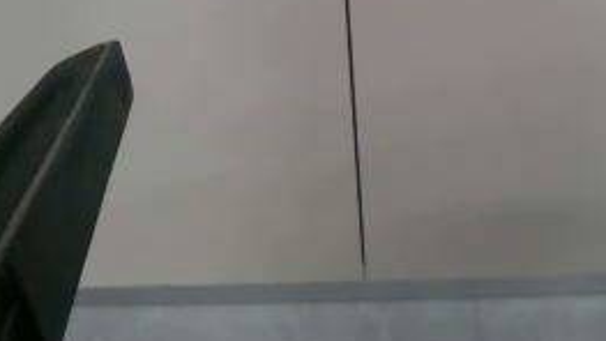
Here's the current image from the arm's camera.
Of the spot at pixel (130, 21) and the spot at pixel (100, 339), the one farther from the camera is the spot at pixel (100, 339).
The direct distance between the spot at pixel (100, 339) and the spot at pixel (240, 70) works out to 40.7 cm.
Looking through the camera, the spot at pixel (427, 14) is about 46.4 cm away.
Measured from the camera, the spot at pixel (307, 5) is 46.2 cm away.
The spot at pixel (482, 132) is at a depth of 54.0 cm.
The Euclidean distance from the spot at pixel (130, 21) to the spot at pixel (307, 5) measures 11.3 cm.
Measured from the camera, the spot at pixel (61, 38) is 49.0 cm away.
